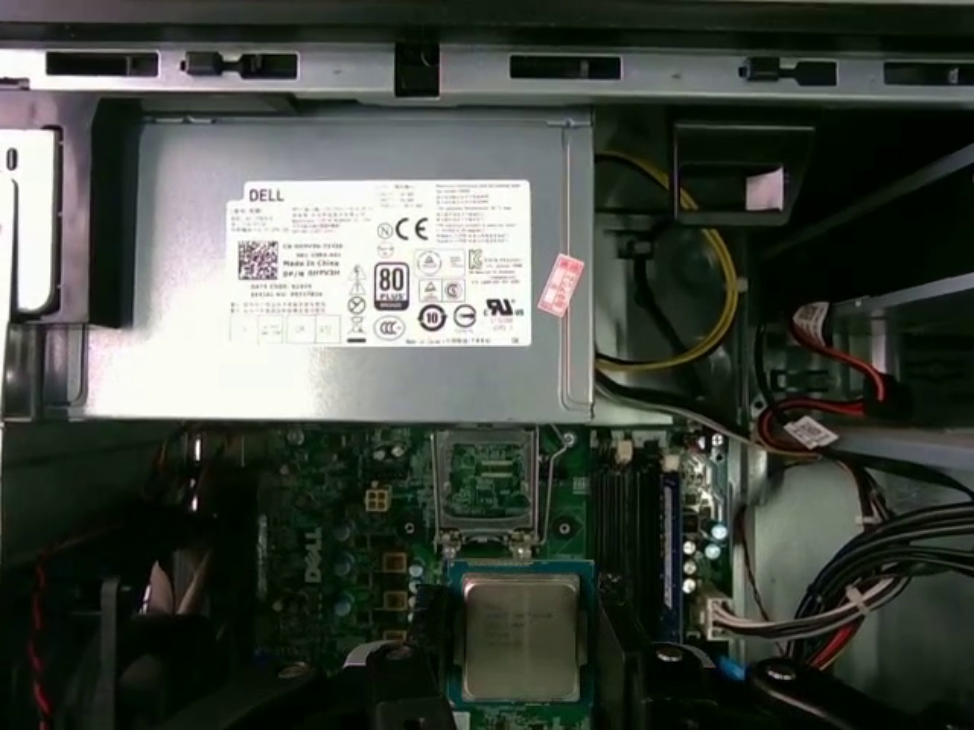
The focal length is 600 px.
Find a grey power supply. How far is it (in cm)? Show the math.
Location: (183, 304)
Endpoints: (136, 269), (548, 269)
Size in the image = 548 - 136 = 412 px
Actual size: about 10.5 cm
Distance = focal length * actual size / size in the image = 600 * 10.5 / 412 = 15.3 cm
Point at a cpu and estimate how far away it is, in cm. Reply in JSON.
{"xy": [521, 637], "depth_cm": 15.2}
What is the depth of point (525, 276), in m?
0.153
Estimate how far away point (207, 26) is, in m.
0.143
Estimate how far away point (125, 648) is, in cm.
15.4
